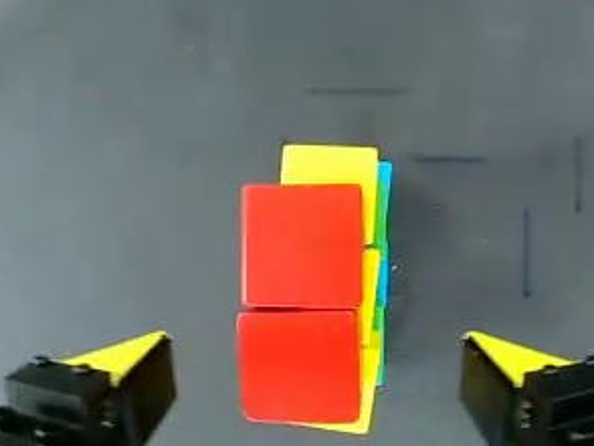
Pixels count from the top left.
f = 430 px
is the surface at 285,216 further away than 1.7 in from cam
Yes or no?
Yes
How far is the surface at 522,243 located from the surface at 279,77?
Around 6.3 in
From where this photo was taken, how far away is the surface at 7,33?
Around 10.8 in
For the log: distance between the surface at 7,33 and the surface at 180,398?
Around 12.5 in
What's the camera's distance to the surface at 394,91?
Around 8.5 in
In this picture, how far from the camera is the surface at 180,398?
Around 9.2 in
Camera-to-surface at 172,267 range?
Around 9.3 in
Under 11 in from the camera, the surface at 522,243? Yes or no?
Yes
